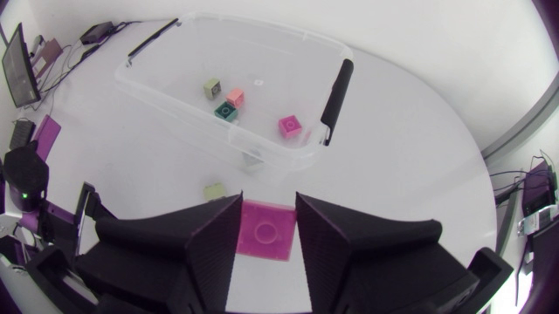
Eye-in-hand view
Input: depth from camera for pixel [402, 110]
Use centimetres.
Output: 41.0 centimetres
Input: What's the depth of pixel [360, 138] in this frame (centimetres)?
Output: 36.6 centimetres
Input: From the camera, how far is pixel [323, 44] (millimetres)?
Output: 236 millimetres
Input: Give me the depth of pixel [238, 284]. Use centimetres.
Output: 24.2 centimetres
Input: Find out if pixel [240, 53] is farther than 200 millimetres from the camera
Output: Yes
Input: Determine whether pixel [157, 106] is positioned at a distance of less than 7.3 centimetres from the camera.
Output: No
